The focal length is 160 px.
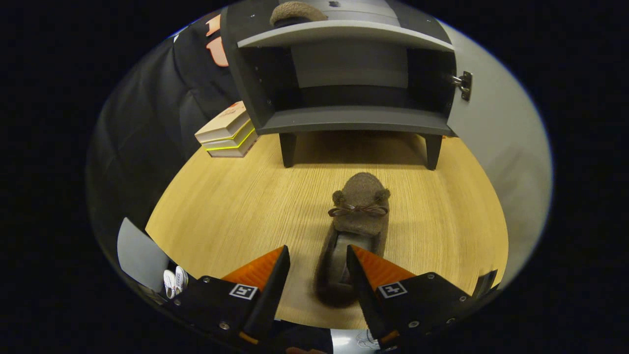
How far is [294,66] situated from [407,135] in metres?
0.354

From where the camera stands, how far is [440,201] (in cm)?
21.2

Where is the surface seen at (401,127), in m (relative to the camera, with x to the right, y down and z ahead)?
(0.113, -0.089, 0.189)

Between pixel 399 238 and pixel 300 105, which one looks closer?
pixel 399 238

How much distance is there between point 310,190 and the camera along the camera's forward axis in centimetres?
27.4

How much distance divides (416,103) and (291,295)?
42.0 cm

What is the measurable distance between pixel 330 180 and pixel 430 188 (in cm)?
18.1

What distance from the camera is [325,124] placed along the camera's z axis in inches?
8.28

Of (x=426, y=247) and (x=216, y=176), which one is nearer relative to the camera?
(x=426, y=247)

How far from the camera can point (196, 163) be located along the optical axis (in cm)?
43.7

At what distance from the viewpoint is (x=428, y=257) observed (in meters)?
0.161

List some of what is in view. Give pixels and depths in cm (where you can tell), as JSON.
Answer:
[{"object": "metal hinge", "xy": [463, 83]}, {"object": "dark grey shoe cabinet", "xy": [354, 120], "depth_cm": 20.3}, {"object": "brown fuzzy slipper", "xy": [358, 207]}, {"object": "wooden table", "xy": [236, 207], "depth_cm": 27.9}]

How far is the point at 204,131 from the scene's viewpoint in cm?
32.5

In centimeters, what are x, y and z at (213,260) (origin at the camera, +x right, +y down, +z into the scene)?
(-18.6, 15.5, 20.8)

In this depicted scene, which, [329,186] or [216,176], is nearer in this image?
[329,186]

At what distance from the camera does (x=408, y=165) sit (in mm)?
274

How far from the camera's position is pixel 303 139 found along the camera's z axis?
0.380 metres

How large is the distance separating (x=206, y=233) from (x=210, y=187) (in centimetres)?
14.3
